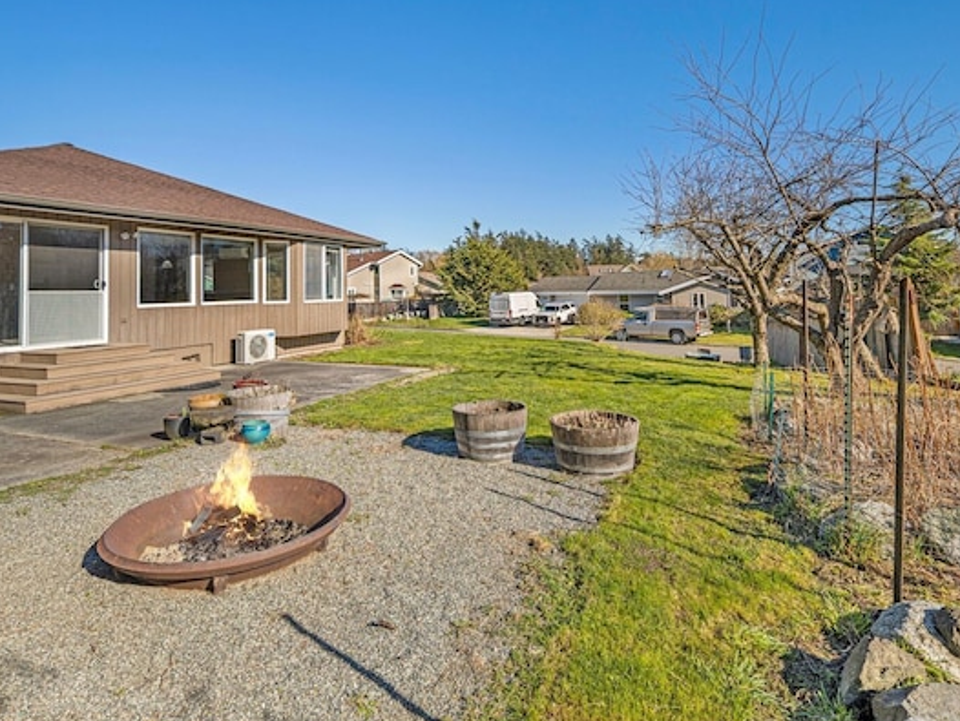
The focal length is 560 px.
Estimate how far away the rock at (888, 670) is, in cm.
230.5
